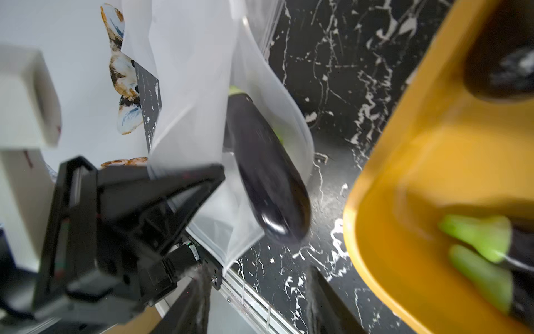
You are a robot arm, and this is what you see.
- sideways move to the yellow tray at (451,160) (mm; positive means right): 133
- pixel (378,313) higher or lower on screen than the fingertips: lower
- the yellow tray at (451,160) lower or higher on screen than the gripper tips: higher
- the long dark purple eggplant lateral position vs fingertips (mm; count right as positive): 8
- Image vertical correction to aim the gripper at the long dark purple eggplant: up
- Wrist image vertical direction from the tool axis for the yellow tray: up
